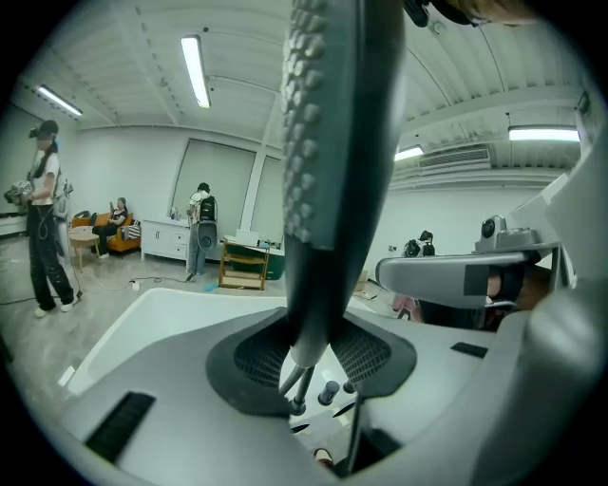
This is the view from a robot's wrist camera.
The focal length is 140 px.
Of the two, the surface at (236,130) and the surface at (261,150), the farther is the surface at (261,150).
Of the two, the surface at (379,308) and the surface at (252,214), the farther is the surface at (252,214).
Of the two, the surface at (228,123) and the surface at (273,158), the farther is the surface at (273,158).
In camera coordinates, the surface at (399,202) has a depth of 336 cm.
